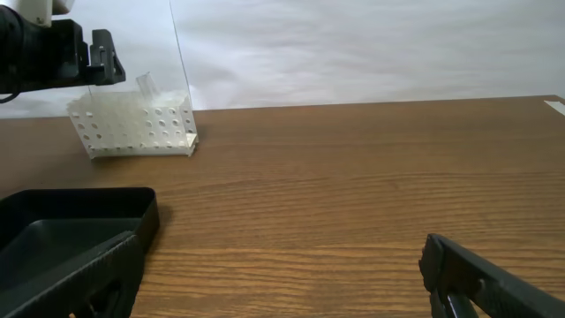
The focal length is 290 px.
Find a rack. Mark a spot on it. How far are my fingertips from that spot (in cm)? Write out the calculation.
Where the fingertips would meet: pixel (281, 250), depth ~ 9.9 cm
Rack: pixel (132, 124), depth ~ 45.4 cm
Ahead = object depth - fingertip depth = 45.4 - 9.9 = 35.5 cm
Right of the fingertips ~ -23.4 cm
Down from the fingertips ~ -9.0 cm
Distance = sqrt(ahead**2 + right**2 + down**2) = sqrt(35.5**2 + (-23.4)**2 + (-9.0)**2) = 43.5 cm
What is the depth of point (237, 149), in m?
0.48
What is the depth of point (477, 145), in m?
0.46
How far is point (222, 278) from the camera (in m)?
0.28
